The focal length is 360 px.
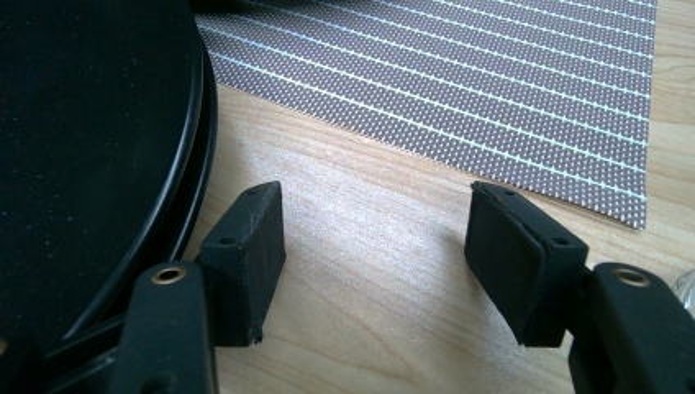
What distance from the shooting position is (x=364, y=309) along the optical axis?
0.100m

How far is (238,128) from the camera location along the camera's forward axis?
0.131 m

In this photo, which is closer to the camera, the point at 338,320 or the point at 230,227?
the point at 230,227

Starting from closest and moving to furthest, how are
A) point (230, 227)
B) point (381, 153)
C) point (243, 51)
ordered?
point (230, 227) < point (381, 153) < point (243, 51)

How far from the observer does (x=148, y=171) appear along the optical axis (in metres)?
0.088

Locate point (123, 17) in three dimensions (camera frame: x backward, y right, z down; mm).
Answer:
(-118, -75, -61)

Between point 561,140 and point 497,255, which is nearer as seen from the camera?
point 497,255

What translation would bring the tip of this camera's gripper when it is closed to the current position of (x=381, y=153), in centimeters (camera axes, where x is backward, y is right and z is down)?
(-1.3, 0.3, -2.4)

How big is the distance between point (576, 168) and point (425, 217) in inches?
2.26

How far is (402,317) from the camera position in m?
0.099

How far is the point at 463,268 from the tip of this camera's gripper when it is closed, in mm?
29

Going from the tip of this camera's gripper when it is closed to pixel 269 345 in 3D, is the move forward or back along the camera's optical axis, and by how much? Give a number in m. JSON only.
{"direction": "back", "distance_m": 0.017}

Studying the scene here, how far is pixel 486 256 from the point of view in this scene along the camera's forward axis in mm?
87

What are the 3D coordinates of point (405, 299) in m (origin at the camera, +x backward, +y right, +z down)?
(-0.101, 0.017, 0.029)

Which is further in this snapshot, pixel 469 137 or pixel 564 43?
pixel 564 43

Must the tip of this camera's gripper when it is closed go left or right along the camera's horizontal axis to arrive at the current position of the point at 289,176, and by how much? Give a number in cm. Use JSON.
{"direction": "left", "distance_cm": 2.8}

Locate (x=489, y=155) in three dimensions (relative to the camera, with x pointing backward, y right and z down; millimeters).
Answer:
(-125, 50, -15)

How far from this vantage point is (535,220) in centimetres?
7.5

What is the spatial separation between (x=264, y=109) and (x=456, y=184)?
0.249ft

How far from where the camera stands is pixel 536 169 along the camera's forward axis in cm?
12.1

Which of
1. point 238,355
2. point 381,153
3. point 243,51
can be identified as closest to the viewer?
point 238,355

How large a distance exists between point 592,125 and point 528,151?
1.17 inches

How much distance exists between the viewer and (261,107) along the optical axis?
13.6 cm

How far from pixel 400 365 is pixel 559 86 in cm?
12.3

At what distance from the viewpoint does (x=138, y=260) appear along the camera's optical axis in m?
0.067
